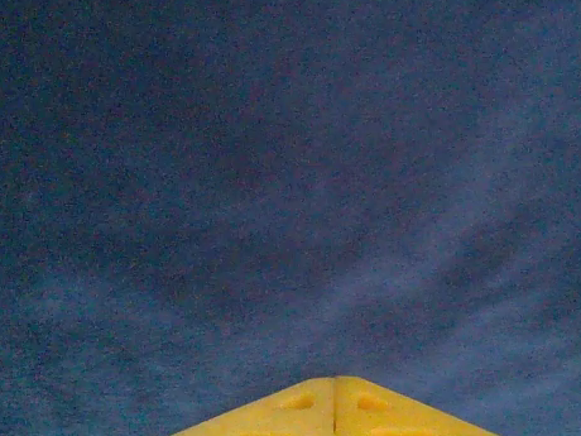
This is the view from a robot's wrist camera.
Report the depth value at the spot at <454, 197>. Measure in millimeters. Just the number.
144

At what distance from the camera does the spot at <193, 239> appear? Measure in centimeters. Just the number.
12.6

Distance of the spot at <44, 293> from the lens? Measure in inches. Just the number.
4.7

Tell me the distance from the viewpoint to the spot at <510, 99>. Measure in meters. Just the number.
0.137

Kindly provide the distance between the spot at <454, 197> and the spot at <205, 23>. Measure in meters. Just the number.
0.084

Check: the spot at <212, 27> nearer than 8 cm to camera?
no

